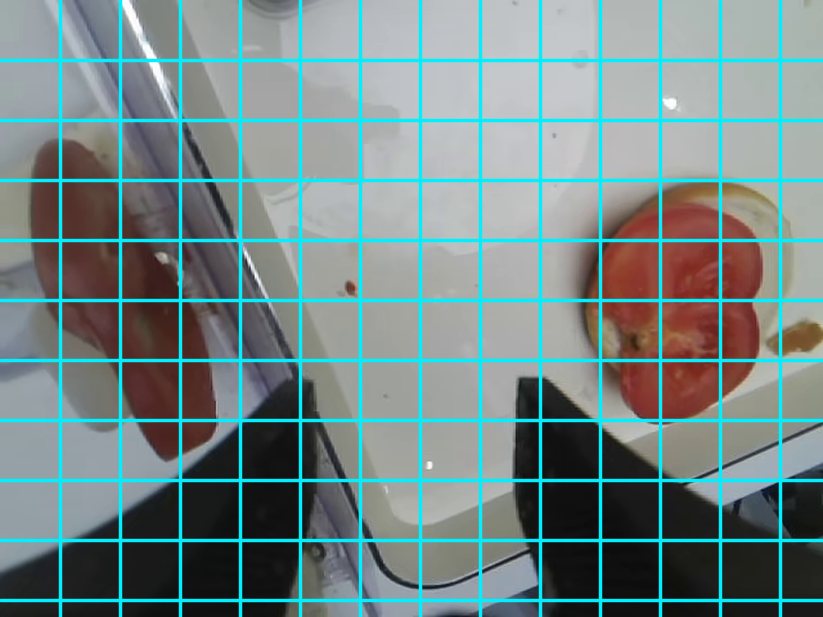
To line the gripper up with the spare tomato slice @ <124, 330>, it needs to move 2.8 inches to the left.
